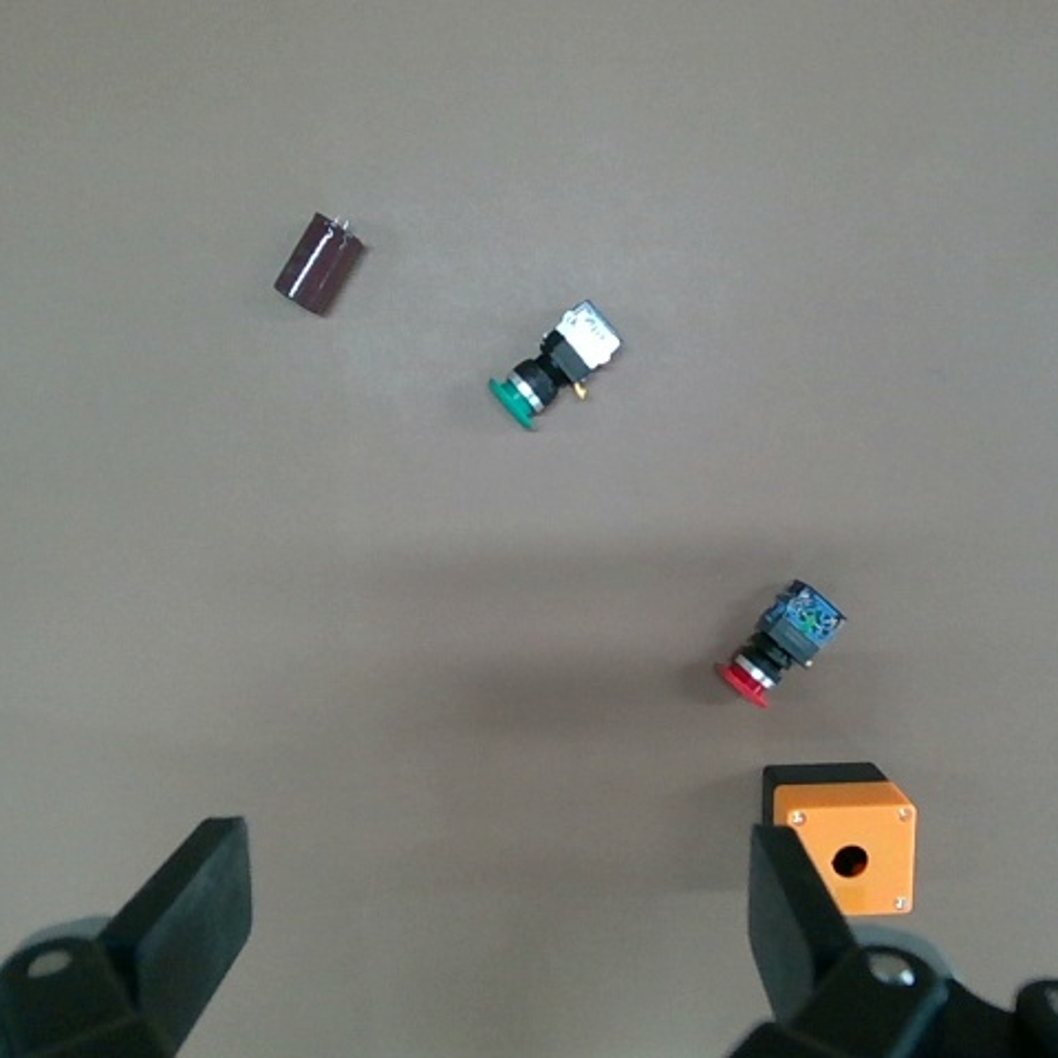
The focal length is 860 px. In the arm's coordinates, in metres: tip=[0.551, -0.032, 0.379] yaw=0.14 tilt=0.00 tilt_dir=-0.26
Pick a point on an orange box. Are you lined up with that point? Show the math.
Orange box: pixel (854, 821)
Going straight down, the gripper lands at: (539, 556)
Gap right in the picture: about 0.183 m
Gap up in the picture: about -0.153 m
Picture right, in the arm's axes = (cos(yaw), sin(yaw)) = (cos(0.14), sin(0.14)) = (0.990, 0.140)
Picture up, in the arm's axes = (-sin(yaw), cos(yaw)) = (-0.140, 0.990)
Move = gap right * picture right + gap up * picture up = 0.183 * (0.990, 0.140) + (-0.153) * (-0.140, 0.990) = (0.203, -0.126) m
Goal = tip + move = (0.551, -0.032) + (0.203, -0.126) = (0.754, -0.158) m
Length of the move = sqrt(0.203^2 + (-0.126)^2) = 0.239 m
Lined up (within 0.02 m)? 0.239 >= 0.02, so no
